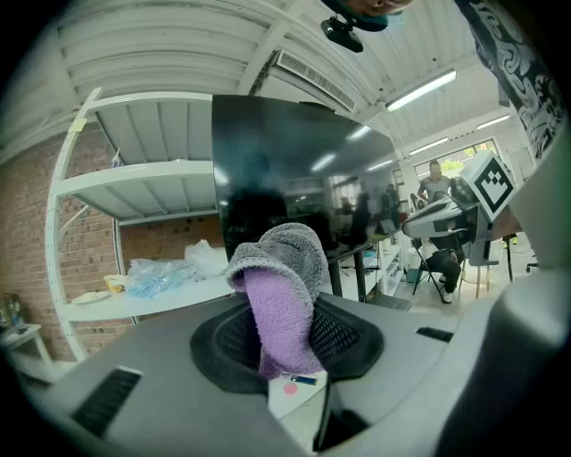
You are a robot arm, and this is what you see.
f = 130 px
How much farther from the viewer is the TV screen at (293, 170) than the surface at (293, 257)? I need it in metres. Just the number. 0.354
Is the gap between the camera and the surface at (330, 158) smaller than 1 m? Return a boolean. true
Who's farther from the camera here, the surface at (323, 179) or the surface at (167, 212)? surface at (167, 212)
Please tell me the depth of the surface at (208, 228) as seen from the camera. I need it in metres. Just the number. 0.916
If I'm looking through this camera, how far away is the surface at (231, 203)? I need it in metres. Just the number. 0.363
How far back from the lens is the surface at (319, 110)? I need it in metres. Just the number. 0.516
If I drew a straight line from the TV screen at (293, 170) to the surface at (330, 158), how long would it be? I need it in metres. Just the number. 0.196
